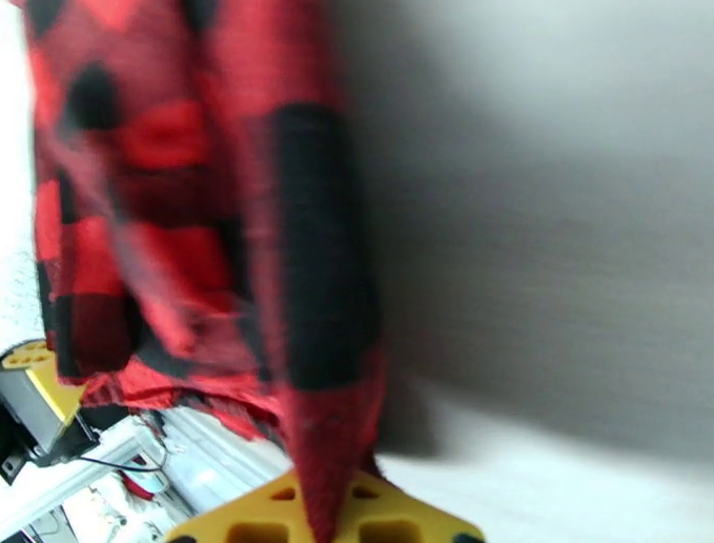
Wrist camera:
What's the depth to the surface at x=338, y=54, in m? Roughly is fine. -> 0.08 metres, roughly.
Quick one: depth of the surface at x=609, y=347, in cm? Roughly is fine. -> Roughly 7 centimetres.
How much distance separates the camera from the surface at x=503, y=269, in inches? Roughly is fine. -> 3 inches, roughly.
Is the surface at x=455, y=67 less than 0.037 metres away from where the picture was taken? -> No
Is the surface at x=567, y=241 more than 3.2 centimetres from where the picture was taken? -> Yes
